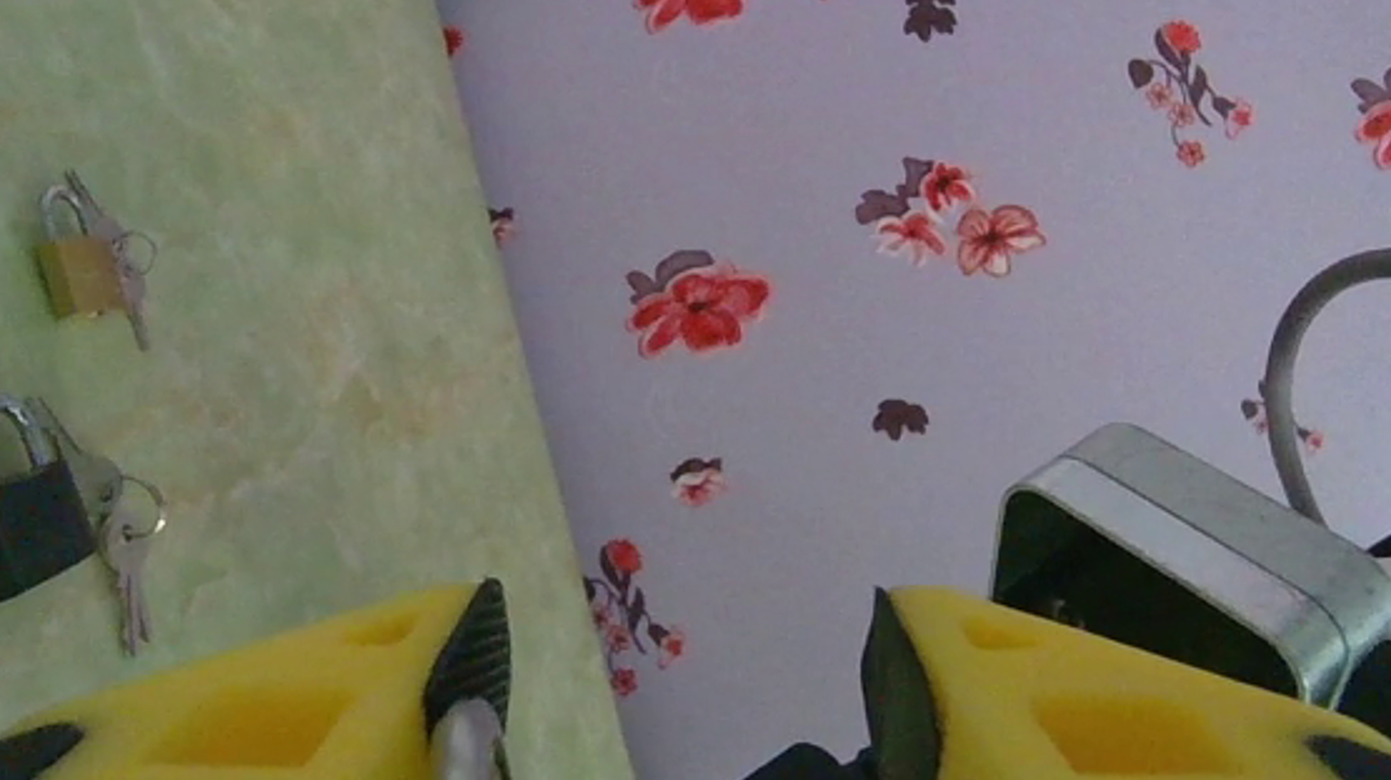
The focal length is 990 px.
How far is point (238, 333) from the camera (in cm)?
39.1
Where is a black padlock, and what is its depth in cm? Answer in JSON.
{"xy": [23, 526], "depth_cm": 24.8}
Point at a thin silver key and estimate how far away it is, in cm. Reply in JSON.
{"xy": [123, 546], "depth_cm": 29.4}
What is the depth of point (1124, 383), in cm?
74.4
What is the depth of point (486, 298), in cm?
70.9
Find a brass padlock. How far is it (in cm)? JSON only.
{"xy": [81, 263], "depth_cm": 30.3}
